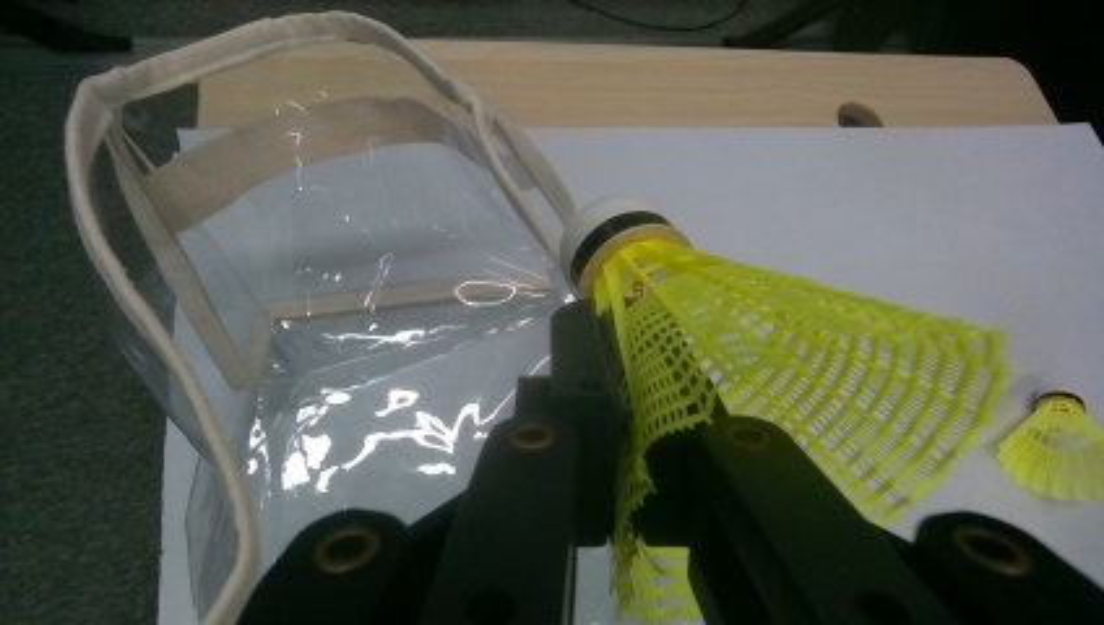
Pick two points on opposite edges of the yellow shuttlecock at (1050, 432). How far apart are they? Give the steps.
Physical span ≈ 7.0 cm
Edges: (1050, 394), (1050, 496)
Span in pixels = 496 − 394 = 102 px
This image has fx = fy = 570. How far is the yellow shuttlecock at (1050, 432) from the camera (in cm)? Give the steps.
Distance from the camera = focal length × physical span / span in pixels = 570 × 7.0 / 102 = 39.1 cm
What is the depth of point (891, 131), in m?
0.495
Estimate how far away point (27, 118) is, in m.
1.042
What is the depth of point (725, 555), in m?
0.068
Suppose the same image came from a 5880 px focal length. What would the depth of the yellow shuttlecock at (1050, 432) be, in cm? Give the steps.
Distance from the camera = focal length × physical span / span in pixels = 5880 × 7.0 / 102 = 403.5 cm
